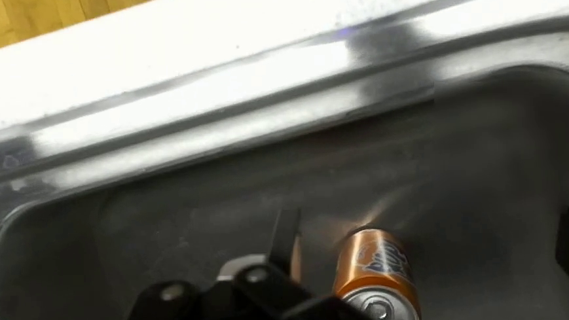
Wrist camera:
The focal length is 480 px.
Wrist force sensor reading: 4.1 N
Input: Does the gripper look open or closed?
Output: The gripper looks open.
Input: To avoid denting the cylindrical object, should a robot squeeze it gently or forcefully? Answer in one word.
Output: Gently
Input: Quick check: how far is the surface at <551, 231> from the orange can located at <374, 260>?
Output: 151 mm
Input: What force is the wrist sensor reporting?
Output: The wrist sensor is reporting a force of 4.1 N.
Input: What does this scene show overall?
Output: An orange drinks can lies in a dark grey metal basin that looks like a sink, with black gripper parts in view at the bottom. A shiny metal rim runs across the upper part of the photo, and a patch of wooden surface shows in the top-left corner.
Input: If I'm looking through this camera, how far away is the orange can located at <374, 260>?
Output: 310 mm
